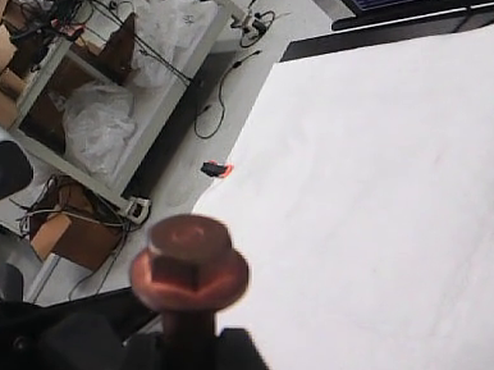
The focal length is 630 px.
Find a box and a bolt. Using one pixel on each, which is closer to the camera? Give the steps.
Box: pixel (83, 241), depth ≈ 256.9 cm
Bolt: pixel (188, 275), depth ≈ 9.4 cm
Compare the depths: 9.4 < 256.9
Answer: bolt
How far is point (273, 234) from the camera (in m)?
0.630
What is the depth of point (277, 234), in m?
0.624
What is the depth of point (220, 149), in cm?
236.6
